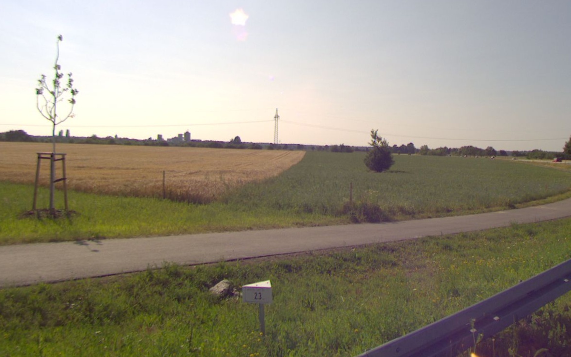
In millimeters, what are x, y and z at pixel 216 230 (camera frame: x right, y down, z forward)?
(-1726, 1255, 12443)

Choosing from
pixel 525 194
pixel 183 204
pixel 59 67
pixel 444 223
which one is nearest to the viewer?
pixel 59 67

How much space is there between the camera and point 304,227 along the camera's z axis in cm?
1388

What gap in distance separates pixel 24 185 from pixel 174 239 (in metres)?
17.8

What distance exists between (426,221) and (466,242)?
15.4ft

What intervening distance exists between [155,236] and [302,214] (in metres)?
6.57

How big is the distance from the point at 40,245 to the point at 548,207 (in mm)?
24583

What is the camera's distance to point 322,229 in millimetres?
13395

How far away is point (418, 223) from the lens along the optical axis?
52.4 feet

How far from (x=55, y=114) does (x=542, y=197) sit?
31077 mm

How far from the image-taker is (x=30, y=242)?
10.0m

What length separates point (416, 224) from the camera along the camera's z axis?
15559 millimetres

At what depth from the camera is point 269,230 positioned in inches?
502

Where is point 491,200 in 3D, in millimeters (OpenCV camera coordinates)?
(11460, 1170, 25954)

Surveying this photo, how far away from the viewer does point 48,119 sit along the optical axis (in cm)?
1431

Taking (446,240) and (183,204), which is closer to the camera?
(446,240)

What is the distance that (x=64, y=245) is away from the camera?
9718mm

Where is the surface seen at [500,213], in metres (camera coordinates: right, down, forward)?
(9.81, 1.55, 21.32)

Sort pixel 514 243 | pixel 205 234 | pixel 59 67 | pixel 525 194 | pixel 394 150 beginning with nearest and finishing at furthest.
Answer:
pixel 205 234
pixel 514 243
pixel 59 67
pixel 525 194
pixel 394 150

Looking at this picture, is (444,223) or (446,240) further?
(444,223)

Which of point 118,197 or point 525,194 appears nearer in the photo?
point 118,197

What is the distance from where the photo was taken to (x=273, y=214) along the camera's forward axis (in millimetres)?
16604

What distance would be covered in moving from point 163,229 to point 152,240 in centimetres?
155
